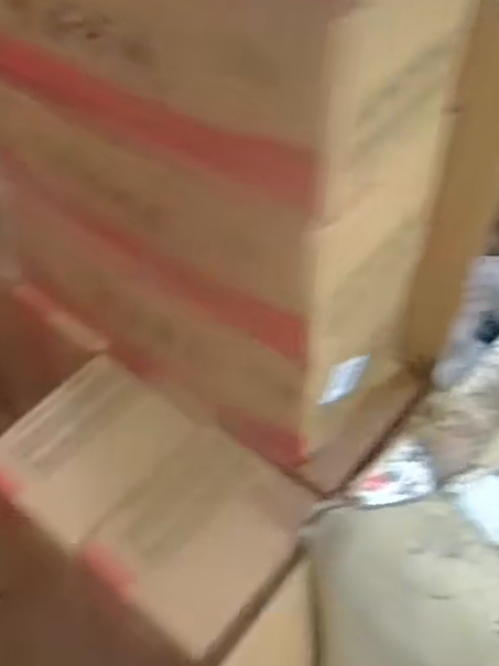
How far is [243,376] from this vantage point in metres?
0.50

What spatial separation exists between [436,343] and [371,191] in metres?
0.18

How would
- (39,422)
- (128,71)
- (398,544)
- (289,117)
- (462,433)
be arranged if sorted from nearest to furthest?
(289,117), (128,71), (398,544), (462,433), (39,422)

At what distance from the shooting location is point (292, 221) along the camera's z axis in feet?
1.27

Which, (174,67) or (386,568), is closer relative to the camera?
(174,67)

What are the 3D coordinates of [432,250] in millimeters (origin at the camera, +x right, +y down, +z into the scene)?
(121, -55, 516)

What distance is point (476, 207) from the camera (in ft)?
1.59

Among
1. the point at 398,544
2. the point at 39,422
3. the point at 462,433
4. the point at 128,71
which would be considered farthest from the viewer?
the point at 39,422

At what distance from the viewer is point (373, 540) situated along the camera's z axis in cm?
45.5

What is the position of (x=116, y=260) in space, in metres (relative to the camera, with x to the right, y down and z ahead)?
(-0.094, -0.051, 0.533)

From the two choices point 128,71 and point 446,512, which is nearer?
point 128,71

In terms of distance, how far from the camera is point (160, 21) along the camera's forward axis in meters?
0.36

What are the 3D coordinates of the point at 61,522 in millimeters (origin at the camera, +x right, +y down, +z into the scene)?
(-129, 129, 518)

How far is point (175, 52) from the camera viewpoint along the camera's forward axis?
370 mm

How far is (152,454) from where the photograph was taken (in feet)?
1.81

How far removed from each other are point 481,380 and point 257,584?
20.6cm

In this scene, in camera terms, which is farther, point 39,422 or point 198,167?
point 39,422

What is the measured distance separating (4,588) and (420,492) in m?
0.55

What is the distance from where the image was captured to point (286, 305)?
0.43 meters

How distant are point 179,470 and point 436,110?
29.1 centimetres

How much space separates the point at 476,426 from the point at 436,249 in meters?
0.12

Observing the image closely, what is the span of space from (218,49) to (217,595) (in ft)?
1.05

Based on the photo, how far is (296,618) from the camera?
489mm
